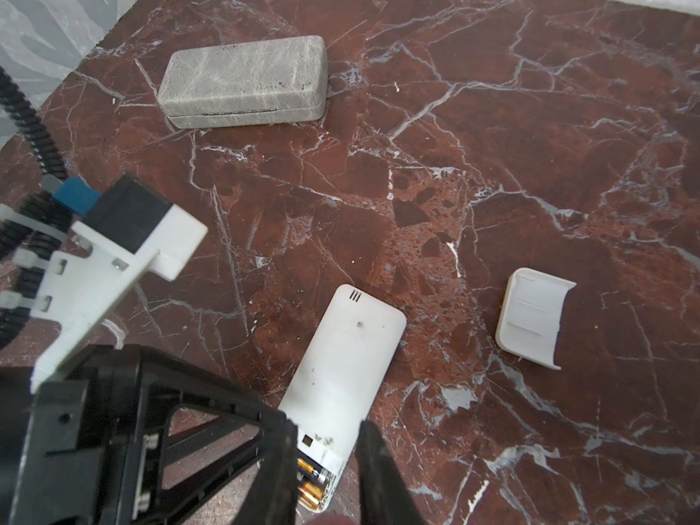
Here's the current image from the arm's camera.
(1) What depth does the camera see the spot at pixel column 115, row 98 at, in cm? Digits only.
Solution: 32.6
(2) Estimate the camera's range to the spot at pixel column 362, row 446. Give it in cm. Digits only.
Solution: 8.3
(3) What depth does the camera see the spot at pixel column 121, row 392 at, in cm? Digits only.
Solution: 11.0
(4) Note to self: check how much farther the spot at pixel column 542, row 260 is from the camera than the spot at pixel column 180, row 241. Give it in cm. Digits only.
Solution: 9.0
